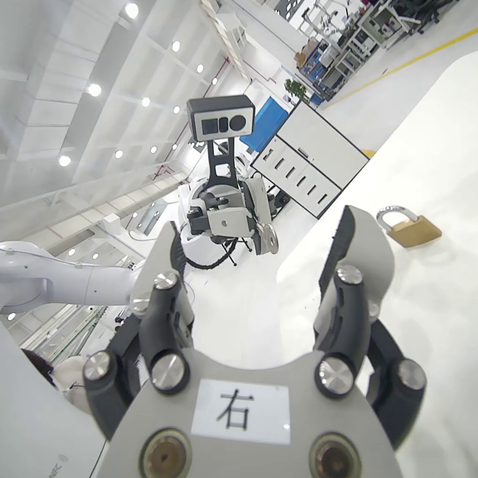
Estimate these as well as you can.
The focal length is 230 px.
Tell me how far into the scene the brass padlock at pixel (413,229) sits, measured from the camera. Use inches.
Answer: Around 10 in.
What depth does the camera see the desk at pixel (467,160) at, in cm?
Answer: It's roughly 26 cm from the lens.
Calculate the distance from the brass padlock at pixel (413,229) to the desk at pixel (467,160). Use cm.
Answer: About 12 cm.
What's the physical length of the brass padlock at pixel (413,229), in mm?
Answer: I make the brass padlock at pixel (413,229) about 64 mm.
